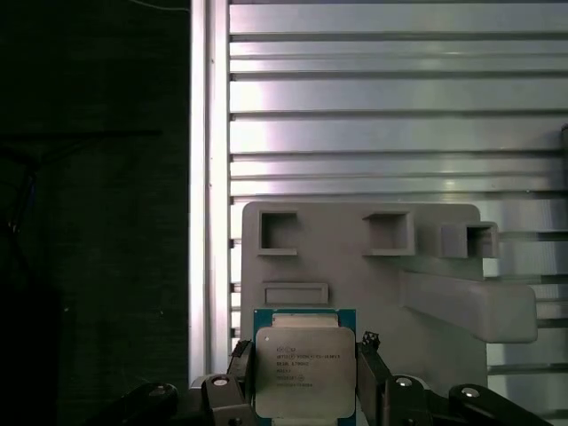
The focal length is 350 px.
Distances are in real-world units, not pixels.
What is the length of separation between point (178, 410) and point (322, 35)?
13.43 inches

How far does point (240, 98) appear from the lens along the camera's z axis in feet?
1.10

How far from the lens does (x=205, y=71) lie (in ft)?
1.10

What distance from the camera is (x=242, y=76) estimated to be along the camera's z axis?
0.34 m

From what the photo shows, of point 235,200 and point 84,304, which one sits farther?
point 84,304

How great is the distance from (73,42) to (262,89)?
1223 millimetres

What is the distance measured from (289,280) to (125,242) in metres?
0.98

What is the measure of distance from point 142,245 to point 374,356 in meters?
1.12

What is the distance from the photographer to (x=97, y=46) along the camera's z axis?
1203mm

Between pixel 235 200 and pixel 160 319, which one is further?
pixel 160 319

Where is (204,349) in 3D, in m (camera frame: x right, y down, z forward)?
(-0.069, 0.116, 0.310)

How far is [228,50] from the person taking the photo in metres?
0.34

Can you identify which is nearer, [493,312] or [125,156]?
[493,312]

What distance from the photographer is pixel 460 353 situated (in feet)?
1.01

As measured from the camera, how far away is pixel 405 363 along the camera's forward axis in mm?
306

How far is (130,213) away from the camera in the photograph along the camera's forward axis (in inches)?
45.24

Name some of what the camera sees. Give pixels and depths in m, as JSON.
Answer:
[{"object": "cpu", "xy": [307, 373], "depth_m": 0.148}, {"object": "grey plastic fixture plate", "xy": [356, 256], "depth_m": 0.313}, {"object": "ribbed aluminium worktop", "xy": [398, 88], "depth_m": 0.336}]

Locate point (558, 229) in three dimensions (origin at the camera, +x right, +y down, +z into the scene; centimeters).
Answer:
(25.9, 1.1, 32.6)
